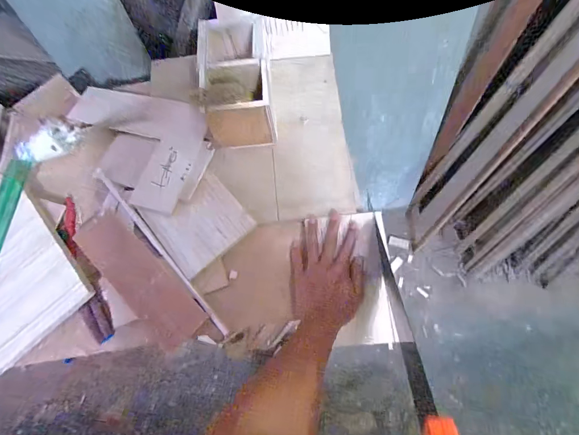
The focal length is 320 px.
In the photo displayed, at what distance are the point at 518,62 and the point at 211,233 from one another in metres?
0.917

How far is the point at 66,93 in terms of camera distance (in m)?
0.663

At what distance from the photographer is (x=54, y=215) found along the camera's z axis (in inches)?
23.04

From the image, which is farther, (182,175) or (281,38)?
(281,38)

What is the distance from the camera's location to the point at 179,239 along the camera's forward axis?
538 mm

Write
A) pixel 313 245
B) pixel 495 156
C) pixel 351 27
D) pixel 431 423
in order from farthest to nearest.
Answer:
1. pixel 495 156
2. pixel 351 27
3. pixel 313 245
4. pixel 431 423

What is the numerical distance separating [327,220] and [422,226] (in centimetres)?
87.9

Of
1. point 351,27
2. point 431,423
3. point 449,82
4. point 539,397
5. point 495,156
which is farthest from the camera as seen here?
point 539,397

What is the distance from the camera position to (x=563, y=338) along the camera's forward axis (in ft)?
3.921

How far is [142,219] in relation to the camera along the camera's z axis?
56.2cm

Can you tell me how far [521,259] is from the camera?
4.030ft

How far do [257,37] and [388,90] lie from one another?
387mm

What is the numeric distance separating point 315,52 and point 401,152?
0.480m

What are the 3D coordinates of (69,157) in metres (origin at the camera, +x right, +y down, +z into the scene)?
(-0.441, -0.120, 0.637)

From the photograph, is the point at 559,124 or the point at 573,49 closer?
the point at 573,49

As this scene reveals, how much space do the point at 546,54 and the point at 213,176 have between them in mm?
912

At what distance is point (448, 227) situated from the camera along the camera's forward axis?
1253 mm

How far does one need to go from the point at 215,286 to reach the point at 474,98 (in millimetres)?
925

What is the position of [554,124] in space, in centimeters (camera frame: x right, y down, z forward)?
(74.4, -26.1, 89.3)

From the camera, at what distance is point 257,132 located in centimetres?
58.2

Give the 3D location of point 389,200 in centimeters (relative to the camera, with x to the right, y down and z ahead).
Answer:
(37.4, -6.3, 119.0)

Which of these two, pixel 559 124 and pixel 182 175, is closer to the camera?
pixel 182 175

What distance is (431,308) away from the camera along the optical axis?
1.249m
